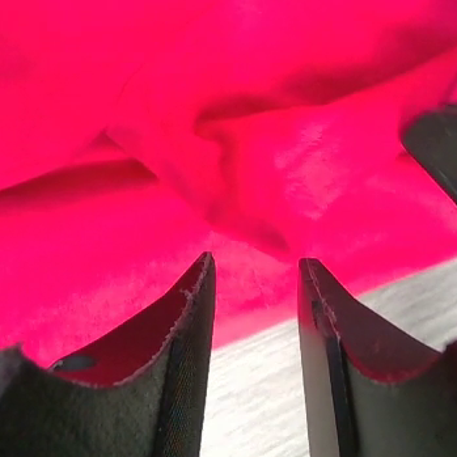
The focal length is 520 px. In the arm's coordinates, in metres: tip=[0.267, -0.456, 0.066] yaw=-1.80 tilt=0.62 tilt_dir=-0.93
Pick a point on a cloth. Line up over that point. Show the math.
Cloth: pixel (114, 81)
Spot straight below the gripper: (246, 249)
Error right in the picture ≈ -0.030 m
Error up in the picture ≈ 0.048 m
Picture right, in the arm's axes = (cos(yaw), sin(yaw)) = (cos(-1.80), sin(-1.80)) = (-0.227, -0.974)
Picture up, in the arm's axes = (-sin(yaw), cos(yaw)) = (0.974, -0.227)
Move = error right × picture right + error up × picture up = -0.030 × (-0.227, -0.974) + 0.048 × (0.974, -0.227) = (0.054, 0.018) m
New position = tip + move = (0.267, -0.456) + (0.054, 0.018) = (0.321, -0.438) m
Length of the move = √(0.054² + 0.018²) = 0.057 m
Lined up before moving (within 0.02 m)? 0.057 ≥ 0.02, so no
